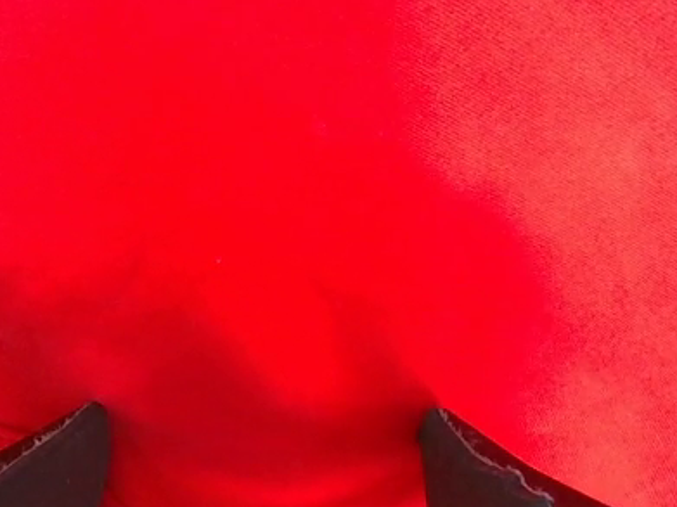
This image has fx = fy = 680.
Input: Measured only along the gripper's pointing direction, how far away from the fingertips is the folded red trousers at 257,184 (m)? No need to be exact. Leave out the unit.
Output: 0.03
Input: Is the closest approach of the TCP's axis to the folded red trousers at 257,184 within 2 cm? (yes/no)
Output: no
